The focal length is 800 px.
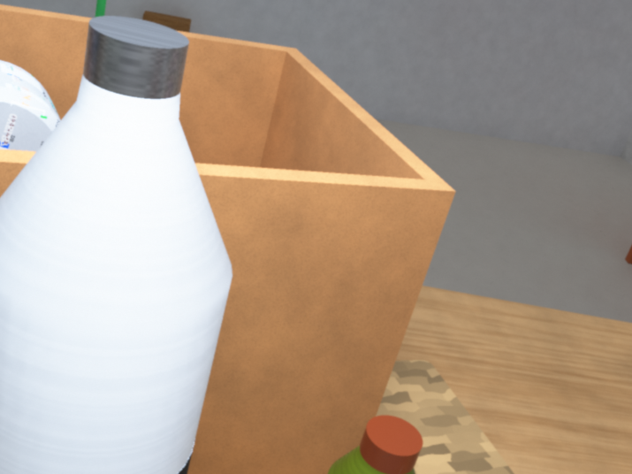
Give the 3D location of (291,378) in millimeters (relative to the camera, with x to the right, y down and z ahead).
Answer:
(-15, 86, 481)

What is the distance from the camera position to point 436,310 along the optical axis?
0.79 metres

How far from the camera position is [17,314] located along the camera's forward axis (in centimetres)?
24.3

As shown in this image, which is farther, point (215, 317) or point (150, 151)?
point (215, 317)

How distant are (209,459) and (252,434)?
30mm

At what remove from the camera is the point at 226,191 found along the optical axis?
39.9 centimetres

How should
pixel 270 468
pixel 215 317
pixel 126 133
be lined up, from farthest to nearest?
1. pixel 270 468
2. pixel 215 317
3. pixel 126 133

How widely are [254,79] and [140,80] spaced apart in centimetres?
41.5

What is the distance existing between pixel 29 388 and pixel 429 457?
39.3 cm

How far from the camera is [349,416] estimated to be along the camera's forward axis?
519 millimetres

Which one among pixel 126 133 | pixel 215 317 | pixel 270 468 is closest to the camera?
pixel 126 133

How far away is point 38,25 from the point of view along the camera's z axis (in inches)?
22.16

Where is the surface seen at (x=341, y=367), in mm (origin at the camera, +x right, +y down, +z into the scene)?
(16, 81, 492)

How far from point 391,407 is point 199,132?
0.882 ft

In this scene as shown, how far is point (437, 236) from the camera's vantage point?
1.534 feet

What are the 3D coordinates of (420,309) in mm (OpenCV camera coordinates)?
(103, 71, 786)

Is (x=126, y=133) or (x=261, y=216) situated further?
(x=261, y=216)

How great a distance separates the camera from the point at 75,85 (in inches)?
23.36

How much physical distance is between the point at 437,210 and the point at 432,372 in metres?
0.27

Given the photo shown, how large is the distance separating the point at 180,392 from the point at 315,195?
0.17 metres

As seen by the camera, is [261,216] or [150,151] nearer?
[150,151]

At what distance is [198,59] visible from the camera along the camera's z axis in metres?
0.62

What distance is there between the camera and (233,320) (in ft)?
1.45
